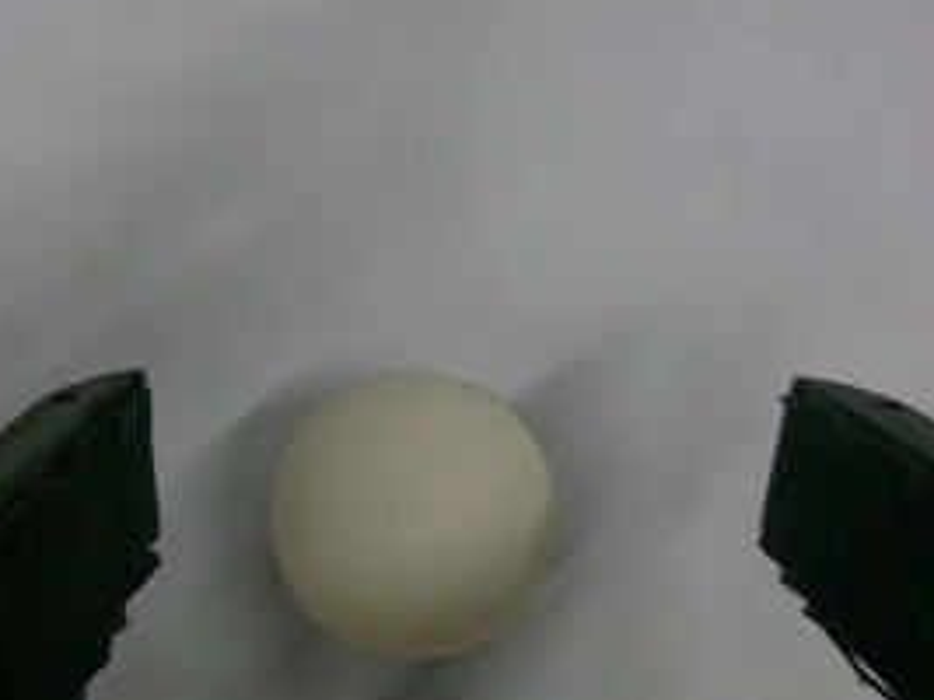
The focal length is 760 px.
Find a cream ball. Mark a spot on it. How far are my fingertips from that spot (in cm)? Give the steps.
Where the fingertips would meet: pixel (456, 439), depth ~ 11.4 cm
Cream ball: pixel (411, 512), depth ~ 9.2 cm
Forward = object depth - fingertip depth = 9.2 - 11.4 = -2.2 cm
Right of the fingertips ~ -0.7 cm
Down from the fingertips ~ 0.7 cm
Straight-line distance = sqrt(forward**2 + right**2 + down**2) = sqrt((-2.2)**2 + (-0.7)**2 + 0.7**2) = 2.4 cm
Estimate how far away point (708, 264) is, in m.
0.138
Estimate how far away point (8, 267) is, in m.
0.130
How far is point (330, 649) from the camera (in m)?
0.124
